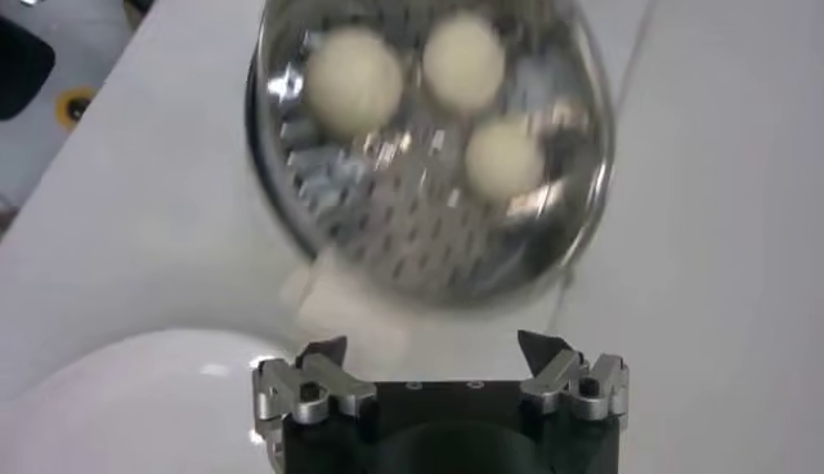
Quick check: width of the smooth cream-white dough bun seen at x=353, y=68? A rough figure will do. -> Approximately 7 cm.
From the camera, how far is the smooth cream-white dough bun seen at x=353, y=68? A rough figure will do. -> Approximately 30 cm.
